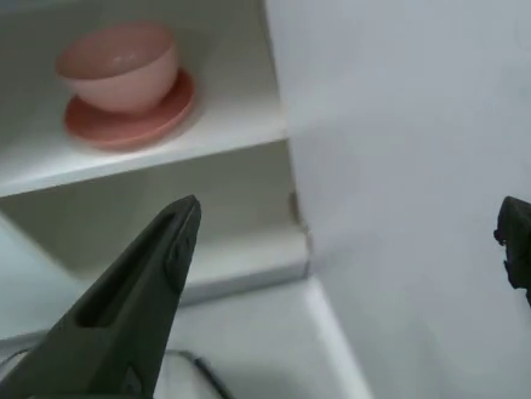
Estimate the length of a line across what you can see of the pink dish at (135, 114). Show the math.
Real size ≈ 14.9 cm
Edge pixels: (69, 132), (193, 100)
Size in the image = √((193 − 69)² + (132 − 100)²) = 128 px
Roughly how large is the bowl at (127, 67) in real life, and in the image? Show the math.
Real size ≈ 13.7 cm
Edge pixels: (56, 67), (177, 67)
Size in the image = 177 − 56 = 121 px
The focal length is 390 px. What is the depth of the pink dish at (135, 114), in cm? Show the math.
Depth = focal length × real size / size in the image = 390 × 14.9 / 128 = 45.4 cm
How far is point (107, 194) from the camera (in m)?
0.75
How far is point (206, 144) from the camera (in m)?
0.45
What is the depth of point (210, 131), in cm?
45.7
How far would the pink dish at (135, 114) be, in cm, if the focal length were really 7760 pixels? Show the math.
Depth = focal length × real size / size in the image = 7760 × 14.9 / 128 = 903.3 cm
